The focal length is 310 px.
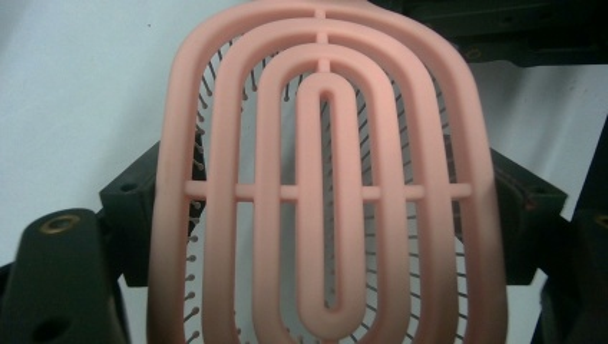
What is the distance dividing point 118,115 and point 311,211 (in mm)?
113

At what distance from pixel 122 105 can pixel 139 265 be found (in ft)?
0.296

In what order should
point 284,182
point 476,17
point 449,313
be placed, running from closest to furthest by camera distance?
point 449,313
point 476,17
point 284,182

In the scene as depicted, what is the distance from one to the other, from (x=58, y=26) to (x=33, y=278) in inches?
5.33

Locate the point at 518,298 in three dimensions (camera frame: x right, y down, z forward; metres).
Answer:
(0.098, 0.058, 0.141)

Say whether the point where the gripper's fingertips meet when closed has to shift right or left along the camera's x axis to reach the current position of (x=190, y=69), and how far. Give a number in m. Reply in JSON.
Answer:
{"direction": "left", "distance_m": 0.034}

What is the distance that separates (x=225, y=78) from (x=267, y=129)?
17mm

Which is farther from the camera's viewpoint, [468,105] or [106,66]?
[106,66]

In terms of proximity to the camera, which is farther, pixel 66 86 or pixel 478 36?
pixel 66 86

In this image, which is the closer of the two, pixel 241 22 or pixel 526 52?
pixel 241 22

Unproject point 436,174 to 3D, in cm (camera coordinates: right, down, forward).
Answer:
(3.2, 0.0, 7.4)

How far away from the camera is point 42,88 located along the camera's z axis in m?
0.138

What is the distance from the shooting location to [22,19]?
0.140m

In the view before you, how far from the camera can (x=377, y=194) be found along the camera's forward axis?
0.237 ft

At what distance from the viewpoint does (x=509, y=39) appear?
107 mm

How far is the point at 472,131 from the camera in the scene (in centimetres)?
7.9

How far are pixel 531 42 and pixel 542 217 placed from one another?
0.069m

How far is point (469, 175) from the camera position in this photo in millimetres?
77

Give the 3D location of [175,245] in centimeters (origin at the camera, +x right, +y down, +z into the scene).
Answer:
(-2.9, 1.7, 7.1)

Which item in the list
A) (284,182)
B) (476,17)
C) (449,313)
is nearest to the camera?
(449,313)

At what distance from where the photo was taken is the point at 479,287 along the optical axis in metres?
0.071

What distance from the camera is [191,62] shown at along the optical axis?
0.081 m

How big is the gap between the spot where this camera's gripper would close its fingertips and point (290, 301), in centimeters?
6.8

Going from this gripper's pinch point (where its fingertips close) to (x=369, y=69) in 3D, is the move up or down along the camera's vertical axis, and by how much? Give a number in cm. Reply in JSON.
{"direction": "up", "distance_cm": 2.2}

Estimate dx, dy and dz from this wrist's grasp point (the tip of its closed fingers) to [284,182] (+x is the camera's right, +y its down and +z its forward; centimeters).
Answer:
(-1.3, 0.9, 2.5)

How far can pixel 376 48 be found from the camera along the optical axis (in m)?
0.083
